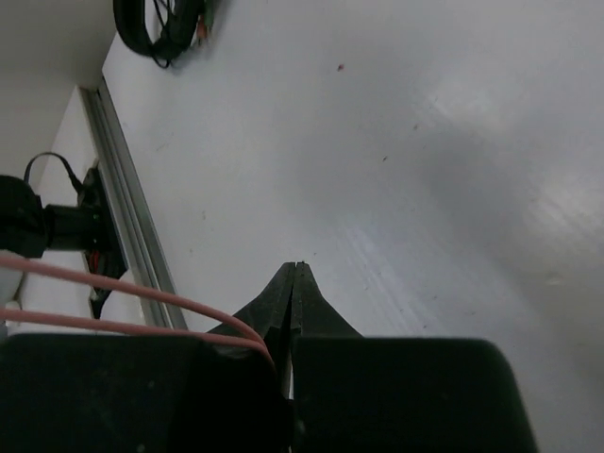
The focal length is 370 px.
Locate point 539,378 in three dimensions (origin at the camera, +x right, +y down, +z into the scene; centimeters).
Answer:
(10.6, 7.2, 17.0)

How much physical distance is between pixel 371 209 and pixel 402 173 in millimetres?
30

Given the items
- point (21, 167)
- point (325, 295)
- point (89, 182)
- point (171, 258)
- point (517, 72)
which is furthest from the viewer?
point (21, 167)

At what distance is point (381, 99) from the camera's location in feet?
0.780

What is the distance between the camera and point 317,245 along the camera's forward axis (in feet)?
0.864

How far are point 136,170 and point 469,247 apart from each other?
42.1 centimetres

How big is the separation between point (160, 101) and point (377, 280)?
35.5 cm

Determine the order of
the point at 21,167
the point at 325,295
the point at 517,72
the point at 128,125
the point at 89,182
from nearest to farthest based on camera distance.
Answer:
the point at 517,72, the point at 325,295, the point at 128,125, the point at 89,182, the point at 21,167

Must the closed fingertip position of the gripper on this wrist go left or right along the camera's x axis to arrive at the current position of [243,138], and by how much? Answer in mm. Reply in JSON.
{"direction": "left", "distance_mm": 54}

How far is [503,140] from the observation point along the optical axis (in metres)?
0.188

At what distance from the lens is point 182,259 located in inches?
15.03

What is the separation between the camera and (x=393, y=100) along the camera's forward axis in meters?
0.232

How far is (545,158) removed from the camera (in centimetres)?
17.5

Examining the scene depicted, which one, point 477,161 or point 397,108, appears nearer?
point 477,161

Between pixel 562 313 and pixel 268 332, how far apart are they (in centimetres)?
15.1

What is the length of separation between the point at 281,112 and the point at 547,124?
0.189 meters

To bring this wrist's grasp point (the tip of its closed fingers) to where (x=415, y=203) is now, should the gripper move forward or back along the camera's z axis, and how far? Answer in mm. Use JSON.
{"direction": "forward", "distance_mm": 68}

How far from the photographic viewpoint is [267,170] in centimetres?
30.5

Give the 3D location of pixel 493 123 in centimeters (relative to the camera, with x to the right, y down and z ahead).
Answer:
(9.5, -5.2, 19.2)

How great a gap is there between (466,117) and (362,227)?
0.088 m

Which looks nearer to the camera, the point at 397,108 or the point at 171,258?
the point at 397,108

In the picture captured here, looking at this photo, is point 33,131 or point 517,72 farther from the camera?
point 33,131

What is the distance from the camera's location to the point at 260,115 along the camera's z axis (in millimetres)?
317

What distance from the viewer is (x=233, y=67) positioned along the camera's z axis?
1.139 ft

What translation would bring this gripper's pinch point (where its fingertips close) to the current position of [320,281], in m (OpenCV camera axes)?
(0.013, 0.021, 0.110)

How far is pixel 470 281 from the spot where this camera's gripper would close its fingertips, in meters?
0.100

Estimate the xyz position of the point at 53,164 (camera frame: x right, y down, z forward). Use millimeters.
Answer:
(-493, -113, 702)
